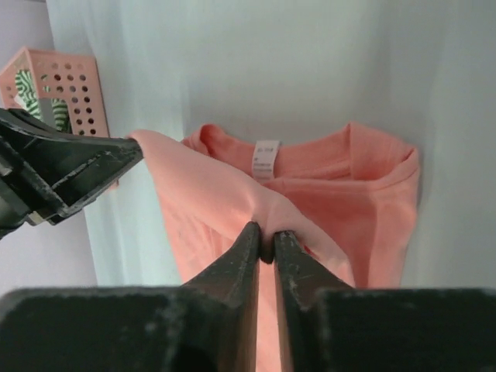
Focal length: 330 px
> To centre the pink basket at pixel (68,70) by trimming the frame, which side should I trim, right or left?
right
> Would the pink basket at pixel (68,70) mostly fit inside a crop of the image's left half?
yes
